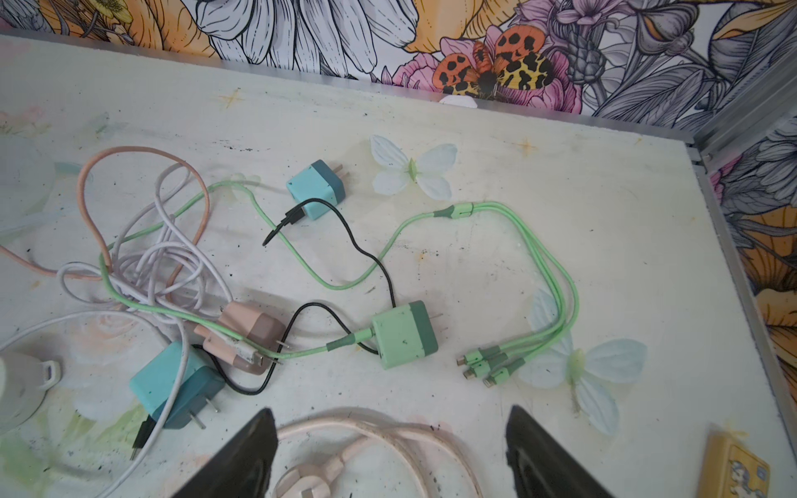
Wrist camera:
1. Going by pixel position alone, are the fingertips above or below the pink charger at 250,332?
below
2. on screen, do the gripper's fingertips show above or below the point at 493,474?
above
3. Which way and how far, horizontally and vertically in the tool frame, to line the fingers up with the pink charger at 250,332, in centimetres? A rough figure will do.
left by 11 cm; down by 5 cm
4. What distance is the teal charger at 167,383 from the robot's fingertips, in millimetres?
192 mm
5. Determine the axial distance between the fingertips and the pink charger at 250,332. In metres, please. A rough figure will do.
0.11 m
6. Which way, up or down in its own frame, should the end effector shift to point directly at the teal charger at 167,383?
down
